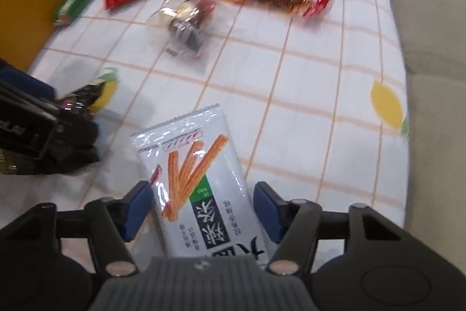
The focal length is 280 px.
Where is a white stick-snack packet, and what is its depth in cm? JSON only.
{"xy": [187, 156], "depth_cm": 15.2}
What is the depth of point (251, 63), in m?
0.213
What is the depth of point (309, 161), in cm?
17.1
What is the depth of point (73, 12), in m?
0.259
